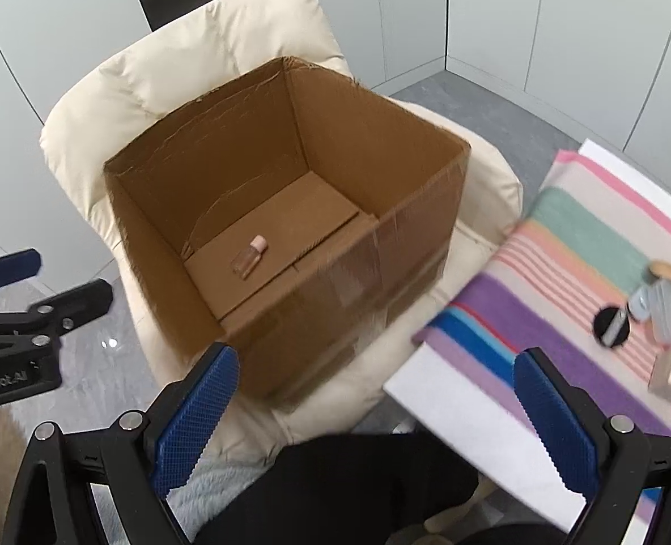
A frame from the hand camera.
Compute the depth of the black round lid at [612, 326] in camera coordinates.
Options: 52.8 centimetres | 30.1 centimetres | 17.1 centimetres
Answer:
30.1 centimetres
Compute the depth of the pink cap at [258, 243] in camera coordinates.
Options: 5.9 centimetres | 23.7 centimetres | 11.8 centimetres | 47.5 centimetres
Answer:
47.5 centimetres
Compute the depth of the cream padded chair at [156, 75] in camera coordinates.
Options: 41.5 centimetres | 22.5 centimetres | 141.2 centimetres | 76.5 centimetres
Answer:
41.5 centimetres
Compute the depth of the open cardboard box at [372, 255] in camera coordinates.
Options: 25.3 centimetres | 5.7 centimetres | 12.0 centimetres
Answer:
25.3 centimetres
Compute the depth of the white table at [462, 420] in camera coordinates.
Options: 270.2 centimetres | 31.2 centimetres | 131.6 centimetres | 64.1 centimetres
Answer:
31.2 centimetres
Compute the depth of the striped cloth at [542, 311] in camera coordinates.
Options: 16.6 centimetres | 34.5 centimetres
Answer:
34.5 centimetres
